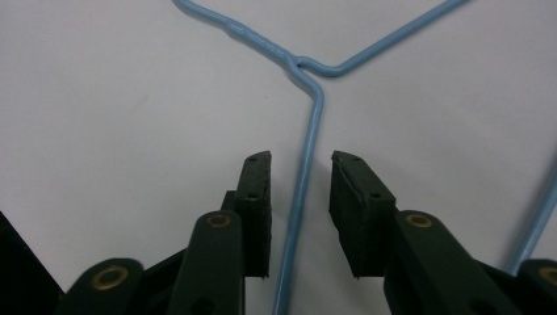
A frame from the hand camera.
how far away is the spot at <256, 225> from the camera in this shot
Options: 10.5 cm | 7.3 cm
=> 7.3 cm
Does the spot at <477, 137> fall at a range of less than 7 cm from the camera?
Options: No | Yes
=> No
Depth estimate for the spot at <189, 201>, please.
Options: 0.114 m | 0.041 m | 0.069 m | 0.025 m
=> 0.114 m
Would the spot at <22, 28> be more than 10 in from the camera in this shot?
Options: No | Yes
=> No
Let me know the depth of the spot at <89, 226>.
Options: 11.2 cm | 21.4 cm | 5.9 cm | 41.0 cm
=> 11.2 cm
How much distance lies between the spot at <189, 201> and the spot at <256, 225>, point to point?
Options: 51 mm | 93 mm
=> 51 mm
